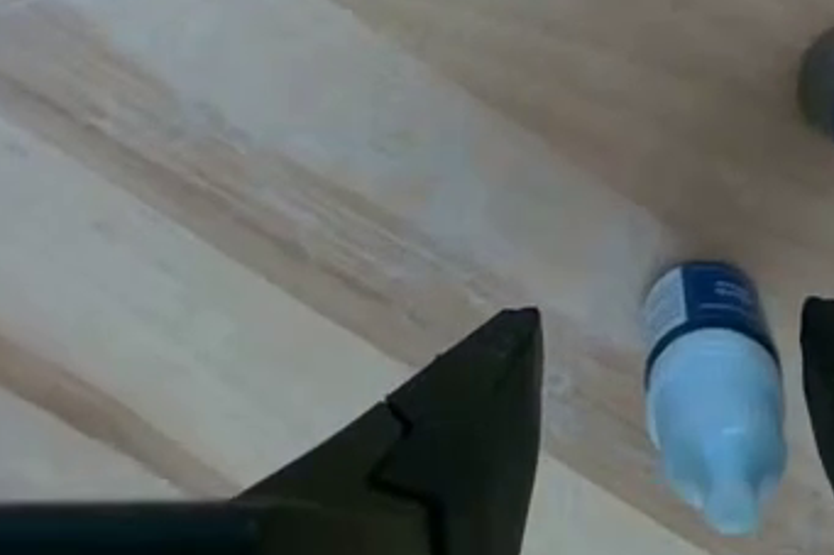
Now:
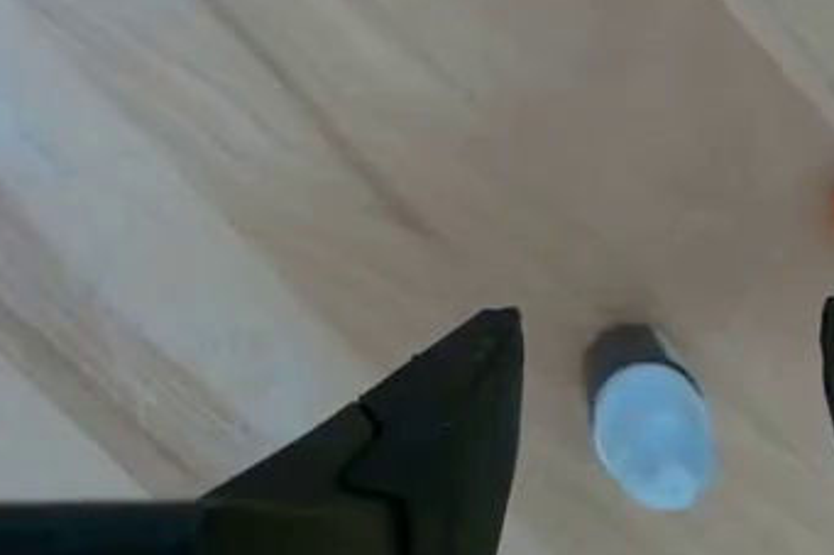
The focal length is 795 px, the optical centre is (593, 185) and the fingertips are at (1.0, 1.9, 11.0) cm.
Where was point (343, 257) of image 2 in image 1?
[480, 16]
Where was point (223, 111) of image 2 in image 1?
out of view
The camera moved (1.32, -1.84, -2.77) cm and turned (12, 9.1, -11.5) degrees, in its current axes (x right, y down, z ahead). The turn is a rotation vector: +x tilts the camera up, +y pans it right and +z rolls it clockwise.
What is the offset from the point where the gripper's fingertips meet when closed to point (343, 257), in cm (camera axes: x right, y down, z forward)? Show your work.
Same point in image 1: (480, 16)
Lens distortion: small
Without the rotation = (480, 16) rotated by (-12, -9.1, 11.5) degrees = (372, 150)
Parallax in y = 150 − 257 = -107 px
Pixels from centre = 150 − 185 = -35 px
Depth = (focal length × move down − pixels from centre × move ahead) ÷ parallax = (795 × (-1.84) − (-35) × (-2.77)) ÷ (-107) = (-1462.8 − 96.95) ÷ (-107) = -1559.75 ÷ (-107) = 14.6 cm
Right of the camera = (x − centre x) × depth ÷ focal length = (343 − 593) × 14.6 ÷ 795 = -4.6 cm
Down from the camera = (y − centre y) × depth ÷ focal length = (257 − 185) × 14.6 ÷ 795 = 1.3 cm
Offset = (right, down, depth) − fingertips = (-4.6, 1.3, 14.6) − (1.0, 1.9, 11.0) = (-5.6, -0.6, 3.6) cm
If I closed now, would that point be between the fingertips? no
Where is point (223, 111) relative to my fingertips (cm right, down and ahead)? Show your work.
Same point in image 1: out of view, so can't triangulate
Depth by eye ≈ 14.0 cm
Right of the camera = (x − centre x) × depth ÷ focal length = (223 − 593) × 14.0 ÷ 795 = -6.5 cm
Down from the camera = (y − centre y) × depth ÷ focal length = (111 − 185) × 14.0 ÷ 795 = -1.3 cm
Offset = (right, down, depth) − fingertips = (-6.5, -1.3, 14.0) − (1.0, 1.9, 11.0) = (-7.5, -3.2, 3.0) cm
If I closed now, would that point be between the fingertips? no
